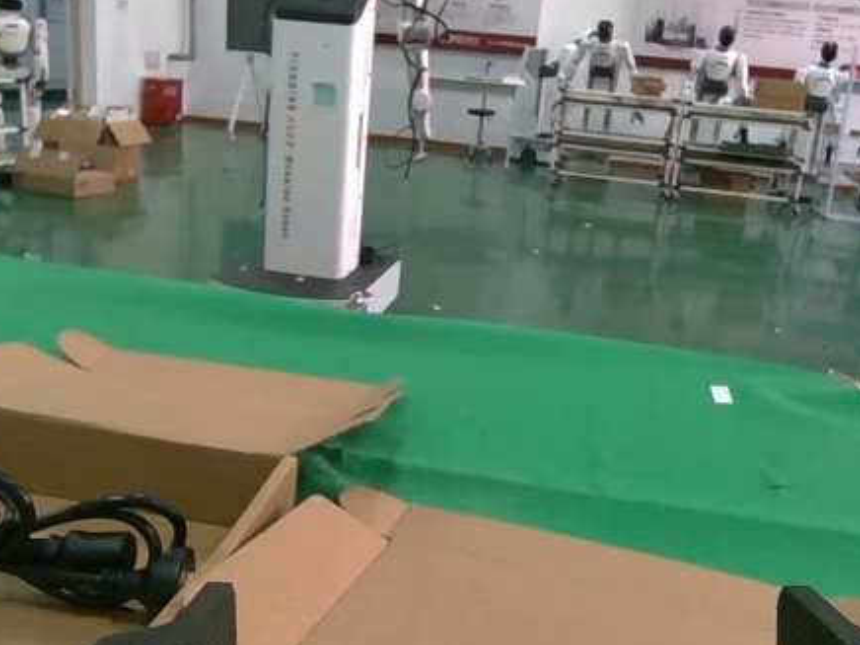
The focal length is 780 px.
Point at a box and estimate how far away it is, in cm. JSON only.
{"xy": [780, 95], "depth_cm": 573.5}
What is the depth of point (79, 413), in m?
0.485
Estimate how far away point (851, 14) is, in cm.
603.5
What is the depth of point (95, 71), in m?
6.247
